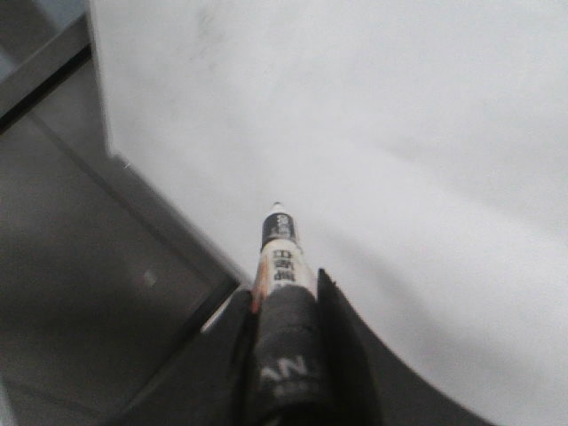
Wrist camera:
What's the camera's distance to the surface at (x=340, y=51) in mm? Roughly is fine.
301 mm
What's the camera's distance to the surface at (x=437, y=253) in mm? Roughly is fine.
293 mm
What's the camera's distance to the surface at (x=58, y=94) in mm? Roughly is fine.
764 mm
What's the camera's distance to the surface at (x=267, y=283) in mm? Roughly is fine.
113 mm
What's the camera's distance to the surface at (x=155, y=26) in mm? Roughly is fine.
490 mm
